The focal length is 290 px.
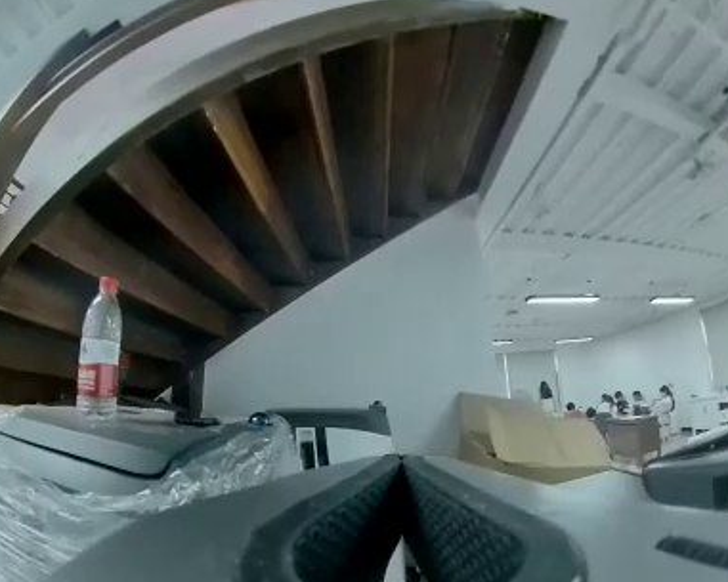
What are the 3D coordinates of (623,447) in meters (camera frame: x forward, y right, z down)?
(2.776, 3.650, 2.163)

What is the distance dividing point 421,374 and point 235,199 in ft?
4.087

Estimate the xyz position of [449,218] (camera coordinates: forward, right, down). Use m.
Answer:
(1.824, 0.556, -0.484)

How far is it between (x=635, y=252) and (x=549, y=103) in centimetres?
264.2

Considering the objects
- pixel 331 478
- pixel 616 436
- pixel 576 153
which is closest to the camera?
pixel 331 478

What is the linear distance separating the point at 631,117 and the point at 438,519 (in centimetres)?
218.0

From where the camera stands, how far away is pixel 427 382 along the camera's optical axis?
1.534m

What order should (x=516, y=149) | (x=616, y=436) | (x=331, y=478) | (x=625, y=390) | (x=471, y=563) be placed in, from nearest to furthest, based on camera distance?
(x=471, y=563), (x=331, y=478), (x=516, y=149), (x=616, y=436), (x=625, y=390)

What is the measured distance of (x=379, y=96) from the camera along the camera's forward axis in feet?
2.852

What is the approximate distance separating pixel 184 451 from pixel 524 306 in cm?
419.6

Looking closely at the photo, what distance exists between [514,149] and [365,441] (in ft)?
5.167

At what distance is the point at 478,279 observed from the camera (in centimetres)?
172.3

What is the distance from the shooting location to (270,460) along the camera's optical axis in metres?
0.379

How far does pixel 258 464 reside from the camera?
1.141 feet

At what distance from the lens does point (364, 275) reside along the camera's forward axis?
1695 mm

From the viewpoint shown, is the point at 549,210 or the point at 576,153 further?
the point at 549,210

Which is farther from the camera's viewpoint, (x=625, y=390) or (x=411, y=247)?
(x=625, y=390)

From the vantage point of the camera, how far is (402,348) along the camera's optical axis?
1.586 metres

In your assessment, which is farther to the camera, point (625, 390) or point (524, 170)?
point (625, 390)

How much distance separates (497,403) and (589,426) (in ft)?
1.401

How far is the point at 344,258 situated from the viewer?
1677mm

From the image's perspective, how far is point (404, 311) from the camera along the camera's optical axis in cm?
164.4

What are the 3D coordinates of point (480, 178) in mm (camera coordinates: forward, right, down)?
(1758, 750, -756)
